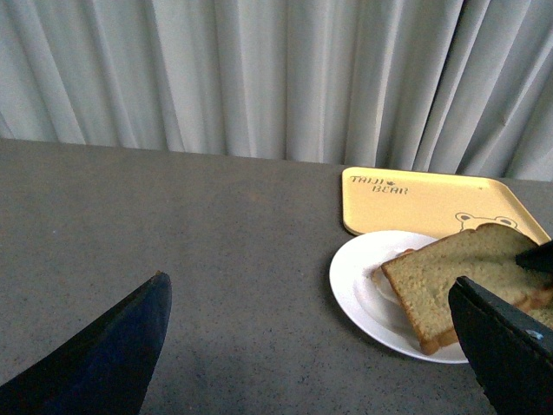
Question: How far do you reckon the surface at (340, 307) is from the surface at (168, 174)?
A) 5 inches
B) 9 inches
C) 18 inches
Answer: C)

Question: Depth to the surface at (340, 307), please.
A) 16 inches
B) 24 inches
Answer: A)

Question: How far back from the lens is the surface at (168, 174)?
A) 41 inches
B) 28 inches
Answer: B)

Question: What's the depth of the surface at (141, 169) in this frame?
A) 55 inches
B) 107 inches
C) 14 inches
D) 28 inches
Answer: D)

Question: So how far away from us is the surface at (307, 286) in this picture?
A) 10 inches
B) 17 inches
Answer: B)

Question: Say which is nearer to the lens: the surface at (44, 67) or the surface at (361, 246).
A) the surface at (361, 246)
B) the surface at (44, 67)
Answer: A)

Question: What's the z-distance of the surface at (241, 16) from the camera?
A) 50 inches
B) 23 inches
Answer: B)

Question: Not the pixel distance, the real one: how far is the surface at (241, 16) from the surface at (141, 169)?
A) 20 inches
B) 10 inches
C) 14 inches
D) 28 inches
Answer: C)

